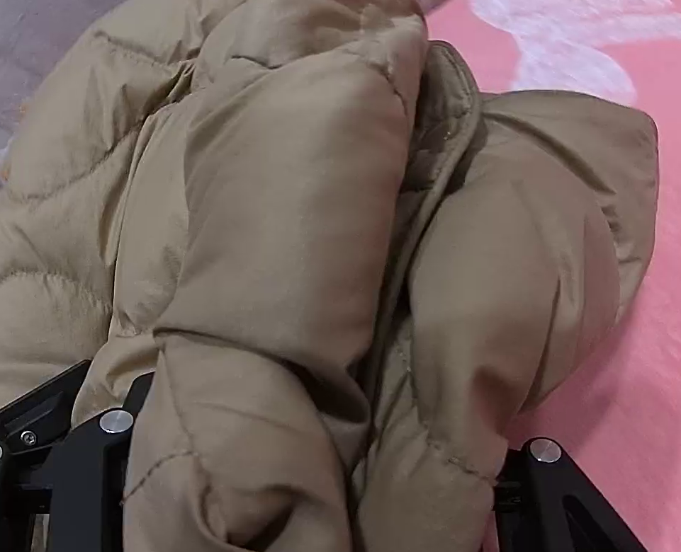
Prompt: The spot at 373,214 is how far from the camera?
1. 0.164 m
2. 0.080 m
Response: 2

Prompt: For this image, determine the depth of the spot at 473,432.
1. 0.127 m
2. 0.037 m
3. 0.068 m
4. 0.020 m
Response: 3

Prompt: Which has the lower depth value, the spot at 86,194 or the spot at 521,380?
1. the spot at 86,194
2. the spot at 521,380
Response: 2

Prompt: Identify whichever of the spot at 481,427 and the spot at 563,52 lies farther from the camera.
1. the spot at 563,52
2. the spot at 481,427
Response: 1

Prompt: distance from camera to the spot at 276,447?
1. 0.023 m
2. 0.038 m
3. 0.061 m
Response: 3

